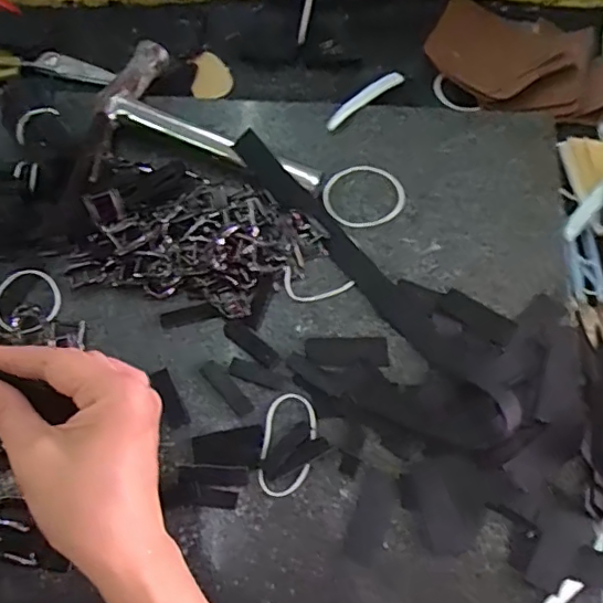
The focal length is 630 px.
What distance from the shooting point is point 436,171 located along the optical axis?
0.479 metres

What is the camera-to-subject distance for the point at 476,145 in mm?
484

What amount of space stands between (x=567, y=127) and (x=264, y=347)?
29.9 cm

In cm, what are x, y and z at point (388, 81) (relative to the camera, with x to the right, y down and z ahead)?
(7.0, -17.9, 52.6)

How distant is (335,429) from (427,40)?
1.092 ft

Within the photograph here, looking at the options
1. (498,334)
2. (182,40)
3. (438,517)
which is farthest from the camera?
(182,40)

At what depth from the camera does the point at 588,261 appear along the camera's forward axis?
0.464m

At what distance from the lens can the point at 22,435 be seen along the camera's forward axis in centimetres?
27.5

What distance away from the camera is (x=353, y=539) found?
0.373 meters

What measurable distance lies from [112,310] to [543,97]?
0.370 meters

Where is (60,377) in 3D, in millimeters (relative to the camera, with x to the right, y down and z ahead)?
(-111, 35, 283)

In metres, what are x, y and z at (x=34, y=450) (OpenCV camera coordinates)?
(-0.119, 0.066, 0.271)

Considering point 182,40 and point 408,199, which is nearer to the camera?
point 408,199

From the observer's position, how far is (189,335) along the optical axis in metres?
0.425

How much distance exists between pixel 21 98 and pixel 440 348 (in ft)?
1.202

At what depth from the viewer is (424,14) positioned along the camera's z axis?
1.890 feet

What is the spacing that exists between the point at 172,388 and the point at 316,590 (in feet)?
0.502

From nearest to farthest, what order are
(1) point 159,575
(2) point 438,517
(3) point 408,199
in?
(1) point 159,575, (2) point 438,517, (3) point 408,199

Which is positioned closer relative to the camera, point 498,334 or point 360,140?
point 498,334

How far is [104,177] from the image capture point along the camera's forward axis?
0.444 meters

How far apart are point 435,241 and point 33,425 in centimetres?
29.8

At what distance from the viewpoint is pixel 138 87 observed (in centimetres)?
50.0

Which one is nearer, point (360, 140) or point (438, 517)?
point (438, 517)
